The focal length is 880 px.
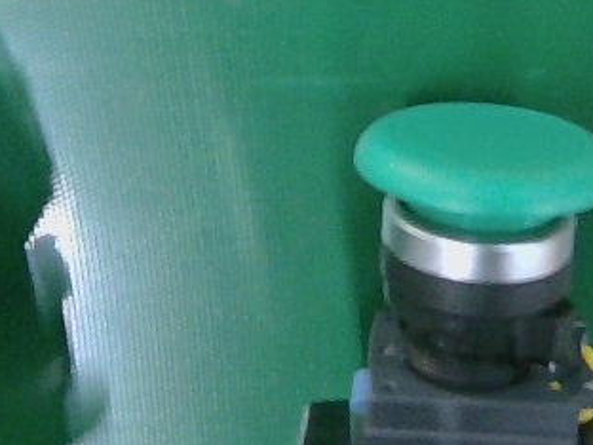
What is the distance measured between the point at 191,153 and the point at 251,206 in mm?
14

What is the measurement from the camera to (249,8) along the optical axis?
0.471ft

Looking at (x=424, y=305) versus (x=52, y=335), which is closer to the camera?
(x=424, y=305)

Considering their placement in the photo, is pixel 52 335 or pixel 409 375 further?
pixel 52 335

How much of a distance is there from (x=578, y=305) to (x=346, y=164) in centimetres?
4.9

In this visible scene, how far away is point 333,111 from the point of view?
14.8 centimetres

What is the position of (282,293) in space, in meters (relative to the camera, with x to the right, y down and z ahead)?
(-0.002, 0.013, 0.160)

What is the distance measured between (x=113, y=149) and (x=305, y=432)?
0.187 feet

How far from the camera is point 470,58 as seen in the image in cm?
14.3

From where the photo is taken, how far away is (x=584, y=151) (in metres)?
0.127

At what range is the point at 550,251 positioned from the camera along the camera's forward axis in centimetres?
12.6

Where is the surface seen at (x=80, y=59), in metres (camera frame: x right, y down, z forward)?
(-0.036, -0.027, 0.149)

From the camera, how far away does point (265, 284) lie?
16.0cm

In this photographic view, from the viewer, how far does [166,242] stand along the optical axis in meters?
0.159

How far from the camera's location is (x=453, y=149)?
0.421 feet

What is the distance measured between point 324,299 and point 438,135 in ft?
0.136

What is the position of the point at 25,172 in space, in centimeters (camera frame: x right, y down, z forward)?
(-4.6, -0.9, 15.7)

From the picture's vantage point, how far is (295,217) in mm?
155

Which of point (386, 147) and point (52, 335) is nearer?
point (386, 147)

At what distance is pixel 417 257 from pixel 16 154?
72 mm
